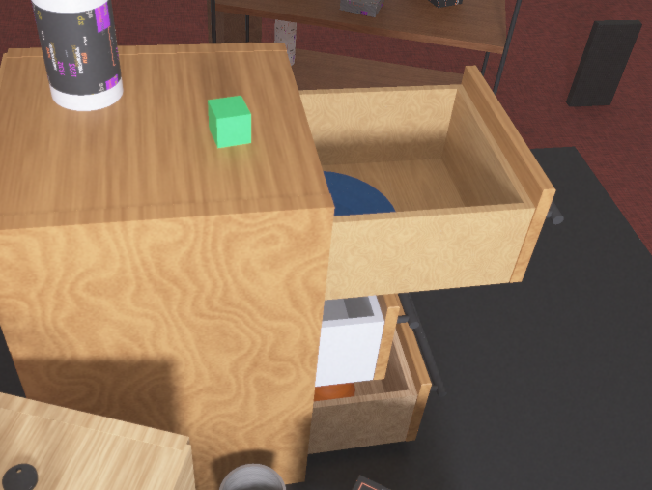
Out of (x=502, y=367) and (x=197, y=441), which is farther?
(x=502, y=367)

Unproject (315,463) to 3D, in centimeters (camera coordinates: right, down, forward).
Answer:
(-1.3, 25.9, 86.5)

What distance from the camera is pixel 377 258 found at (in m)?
0.646

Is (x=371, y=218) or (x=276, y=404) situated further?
(x=276, y=404)

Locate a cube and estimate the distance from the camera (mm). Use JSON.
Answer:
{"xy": [229, 121], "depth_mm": 589}

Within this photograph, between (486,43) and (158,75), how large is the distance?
40.12 inches

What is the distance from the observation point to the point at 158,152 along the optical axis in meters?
0.593

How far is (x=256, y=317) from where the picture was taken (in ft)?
2.068

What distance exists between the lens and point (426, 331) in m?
1.025

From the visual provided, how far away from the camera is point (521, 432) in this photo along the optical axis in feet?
3.008

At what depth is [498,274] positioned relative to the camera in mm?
694

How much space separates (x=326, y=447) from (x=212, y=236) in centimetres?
39.5

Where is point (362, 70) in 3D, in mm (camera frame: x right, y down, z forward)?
(95, -452, 1898)

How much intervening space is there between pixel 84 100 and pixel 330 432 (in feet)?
1.468

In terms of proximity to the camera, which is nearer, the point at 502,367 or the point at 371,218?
the point at 371,218

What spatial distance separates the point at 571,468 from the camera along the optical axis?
2.903 ft

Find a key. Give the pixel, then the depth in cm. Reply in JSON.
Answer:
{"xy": [20, 485], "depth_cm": 50.4}

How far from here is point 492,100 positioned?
0.722 metres

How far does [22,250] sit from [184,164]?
0.136 m
